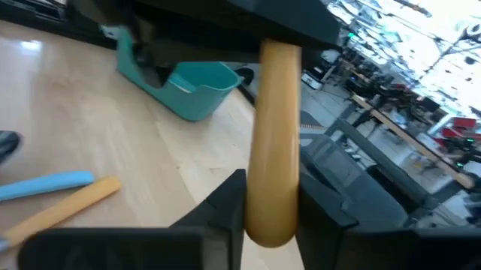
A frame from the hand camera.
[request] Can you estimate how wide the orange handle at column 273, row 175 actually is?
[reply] Close to 0.7 inches.
